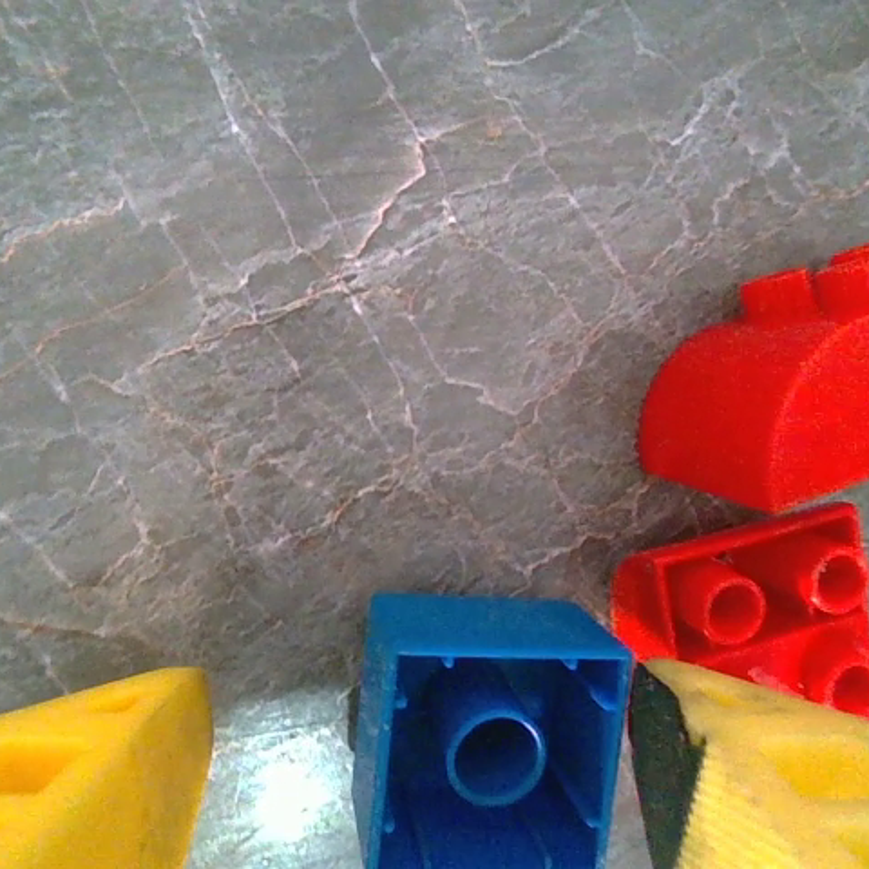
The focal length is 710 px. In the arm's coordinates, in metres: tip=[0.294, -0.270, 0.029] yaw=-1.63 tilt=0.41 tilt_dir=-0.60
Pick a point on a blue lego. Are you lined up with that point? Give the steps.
Blue lego: pixel (491, 739)
Spot straight below the gripper: (414, 699)
Gap right in the picture ≈ 0.010 m
Gap up in the picture ≈ -0.007 m
Picture right, in the arm's axes = (cos(yaw), sin(yaw)) = (cos(-1.63), sin(-1.63)) = (-0.059, -0.998)
Picture up, in the arm's axes = (-sin(yaw), cos(yaw)) = (0.998, -0.059)
Move = gap right * picture right + gap up * picture up = 0.010 * (-0.059, -0.998) + (-0.007) * (0.998, -0.059) = (-0.008, -0.010) m
Target = tip + move = (0.294, -0.270) + (-0.008, -0.010) = (0.286, -0.280) m
Length of the move = sqrt((-0.008)^2 + (-0.010)^2) = 0.013 m
Lined up (within 0.02 m)? 0.013 < 0.02, so yes
